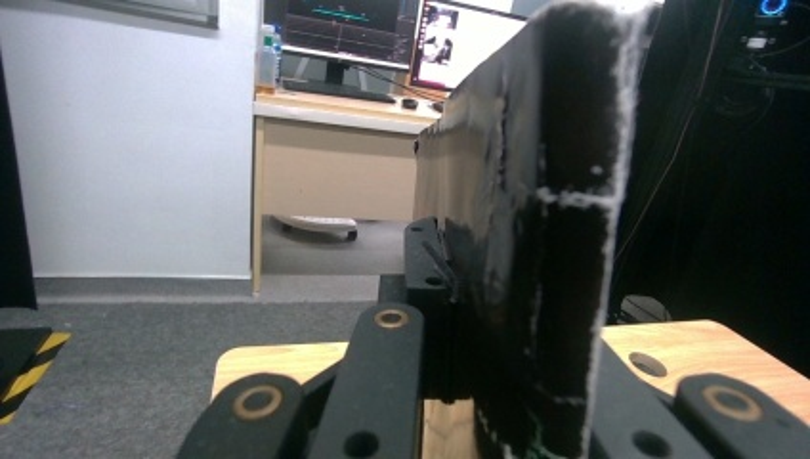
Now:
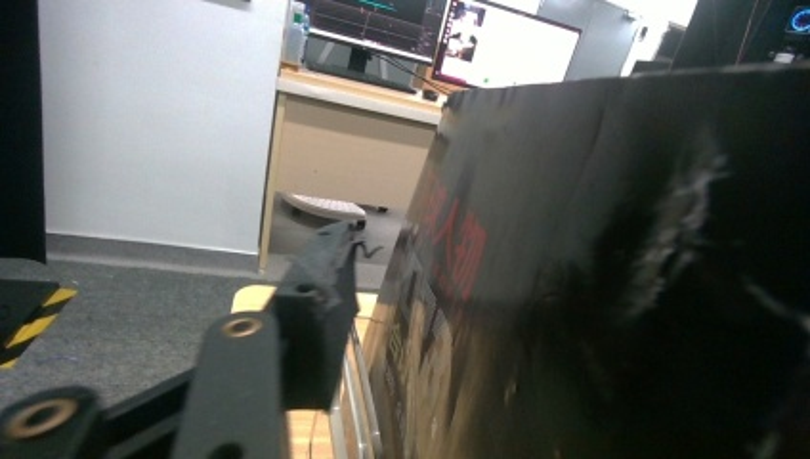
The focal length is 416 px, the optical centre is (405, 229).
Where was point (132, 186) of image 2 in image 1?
[117, 223]
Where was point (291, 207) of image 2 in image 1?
[281, 224]
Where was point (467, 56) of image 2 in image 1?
[443, 60]
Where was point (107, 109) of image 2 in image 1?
[84, 149]
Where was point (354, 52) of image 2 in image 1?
[330, 66]
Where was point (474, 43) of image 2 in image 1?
[450, 46]
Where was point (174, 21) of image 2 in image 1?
[143, 56]
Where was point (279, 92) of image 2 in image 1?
[257, 116]
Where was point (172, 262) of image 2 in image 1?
[165, 294]
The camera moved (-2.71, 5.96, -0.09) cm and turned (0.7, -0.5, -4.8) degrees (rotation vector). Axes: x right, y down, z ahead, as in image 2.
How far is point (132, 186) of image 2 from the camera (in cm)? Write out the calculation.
Match in image 1: (117, 223)
Lens distortion: small
Without the rotation = (117, 223) rotated by (-0.7, 0.5, 4.8) degrees = (124, 204)
Shift in y = 204 - 186 = 18 px
Pixels from centre = 204 - 229 = -25 px
Depth = (focal length × move down - pixels from centre × move ahead) / shift = (416 × 5.96 - (-25) × (-0.09)) / 18 = (2479.36 - 2.25) / 18 = 2477.11 / 18 = 137.6 cm
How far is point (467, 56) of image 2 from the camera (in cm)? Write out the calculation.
Match in image 1: (443, 60)
Lens distortion: small
Without the rotation = (443, 60) rotated by (-0.7, 0.5, 4.8) degrees = (460, 70)
Shift in y = 70 - 56 = 14 px
Pixels from centre = 70 - 229 = -159 px
Depth = (focal length × move down - pixels from centre × move ahead) / shift = (416 × 5.96 - (-159) × (-0.09)) / 14 = (2479.36 - 14.31) / 14 = 2465.05 / 14 = 176.1 cm
